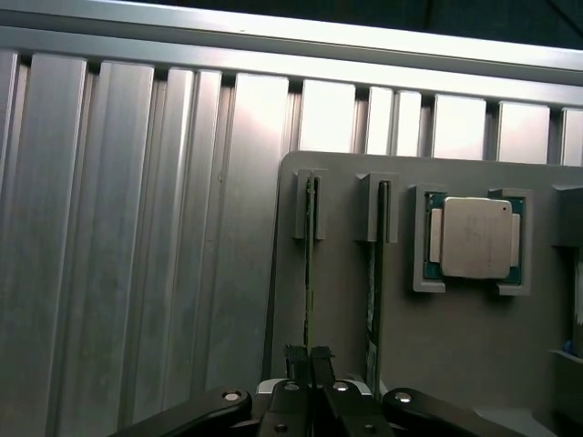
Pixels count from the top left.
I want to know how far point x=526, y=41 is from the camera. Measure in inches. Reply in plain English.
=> The camera is 44.4 inches from point x=526, y=41.
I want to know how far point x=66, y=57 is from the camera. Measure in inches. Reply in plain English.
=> The camera is 8.2 inches from point x=66, y=57.
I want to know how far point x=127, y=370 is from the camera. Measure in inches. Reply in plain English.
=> The camera is 8.0 inches from point x=127, y=370.
